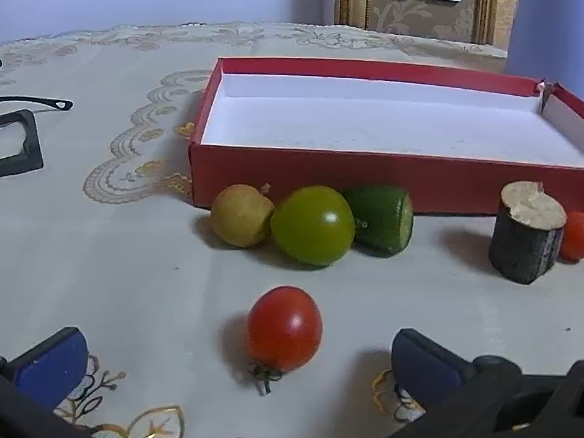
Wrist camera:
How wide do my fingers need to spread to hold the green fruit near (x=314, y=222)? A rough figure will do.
3 cm
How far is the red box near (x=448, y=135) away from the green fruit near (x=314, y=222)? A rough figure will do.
20 cm
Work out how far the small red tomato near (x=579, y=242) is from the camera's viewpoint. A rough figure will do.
18 cm
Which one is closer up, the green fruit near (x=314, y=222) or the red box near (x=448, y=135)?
The green fruit
